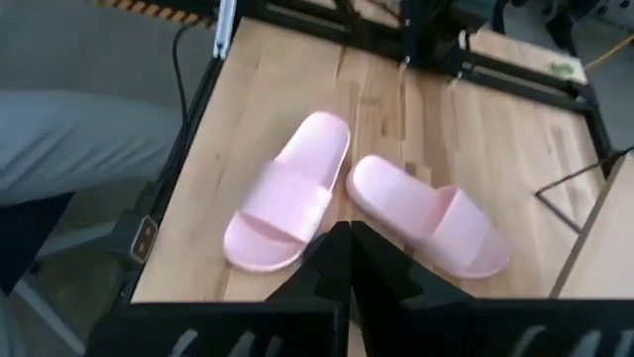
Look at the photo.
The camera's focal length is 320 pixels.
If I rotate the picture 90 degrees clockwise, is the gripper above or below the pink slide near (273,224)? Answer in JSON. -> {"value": "below"}
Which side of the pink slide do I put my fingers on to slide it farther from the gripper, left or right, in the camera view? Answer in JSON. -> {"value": "right"}
